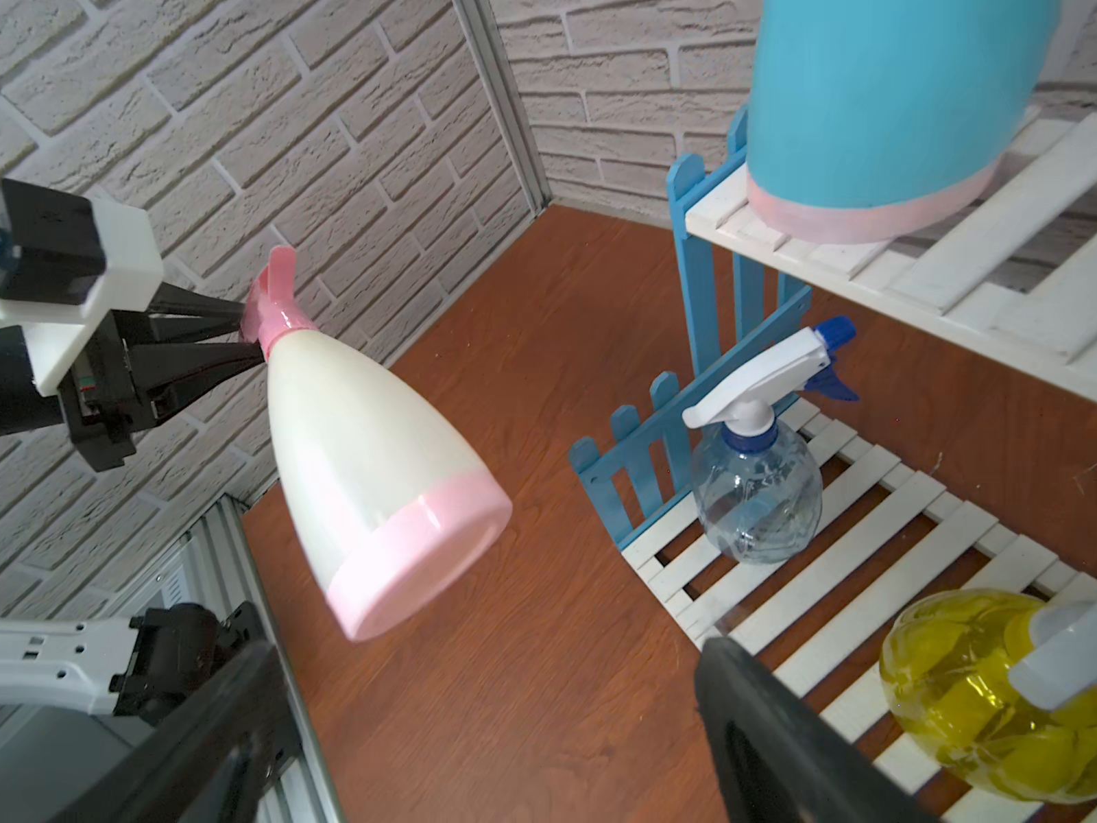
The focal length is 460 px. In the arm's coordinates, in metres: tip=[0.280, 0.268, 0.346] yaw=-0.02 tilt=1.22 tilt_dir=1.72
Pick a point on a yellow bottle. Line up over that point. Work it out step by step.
Yellow bottle: at (983, 699)
Where the gripper would land: (685, 793)
Offset right in the image ≈ 0.157 m
Offset up in the image ≈ 0.026 m
Image right, in the arm's axes = (cos(yaw), sin(yaw)) = (cos(-0.02), sin(-0.02)) = (1.000, -0.020)
Image up, in the arm's axes = (-sin(yaw), cos(yaw)) = (0.020, 1.000)
Move = offset right · image right + offset up · image up = 0.157 · (1.000, -0.020) + 0.026 · (0.020, 1.000) = (0.158, 0.023) m
New position = tip + move = (0.280, 0.268) + (0.158, 0.023) = (0.438, 0.291) m
Length of the move = √(0.158² + 0.023²) = 0.160 m
Lined up before the move (within 0.02 m)? 0.160 ≥ 0.02, so no
